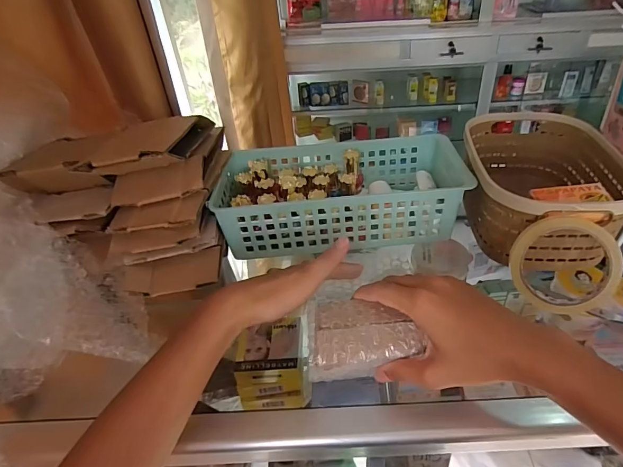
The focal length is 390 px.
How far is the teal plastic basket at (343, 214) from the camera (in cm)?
50.3
